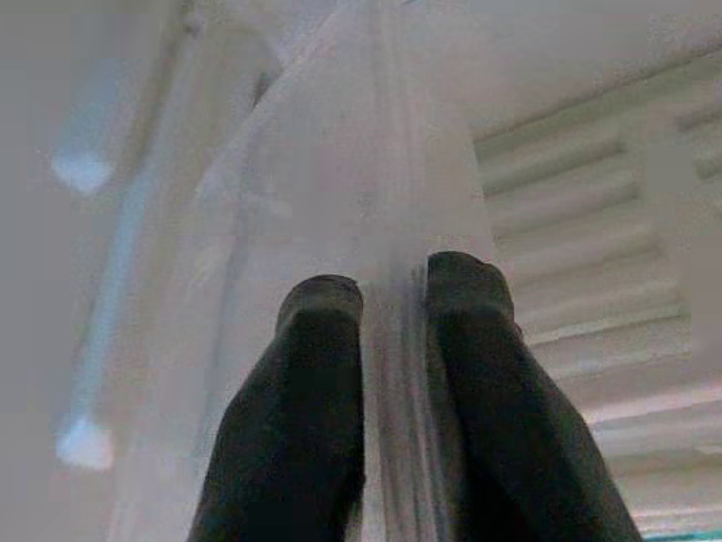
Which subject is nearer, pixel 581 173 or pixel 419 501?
pixel 419 501

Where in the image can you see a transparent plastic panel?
(308,175)

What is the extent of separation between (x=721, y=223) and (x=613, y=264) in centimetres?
5.0

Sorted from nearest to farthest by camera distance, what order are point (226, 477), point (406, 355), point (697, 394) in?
point (226, 477), point (406, 355), point (697, 394)

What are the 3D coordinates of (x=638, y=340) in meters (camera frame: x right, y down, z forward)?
(0.128, 0.032, 0.266)

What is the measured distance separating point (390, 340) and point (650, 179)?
0.842 ft

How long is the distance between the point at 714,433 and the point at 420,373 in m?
0.22

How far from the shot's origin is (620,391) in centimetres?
26.1

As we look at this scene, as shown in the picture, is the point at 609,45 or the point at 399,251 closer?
the point at 399,251

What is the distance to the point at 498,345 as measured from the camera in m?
0.07

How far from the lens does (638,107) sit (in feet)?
1.01

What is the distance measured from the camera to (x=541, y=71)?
0.30 m

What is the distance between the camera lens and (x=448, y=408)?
0.07 metres

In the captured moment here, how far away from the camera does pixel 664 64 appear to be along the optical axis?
0.30 metres

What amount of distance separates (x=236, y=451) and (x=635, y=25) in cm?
30.2

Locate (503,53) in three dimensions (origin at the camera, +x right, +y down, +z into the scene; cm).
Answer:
(7.6, -11.6, 29.8)

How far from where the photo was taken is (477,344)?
0.236 feet

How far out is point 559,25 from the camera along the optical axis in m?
0.28
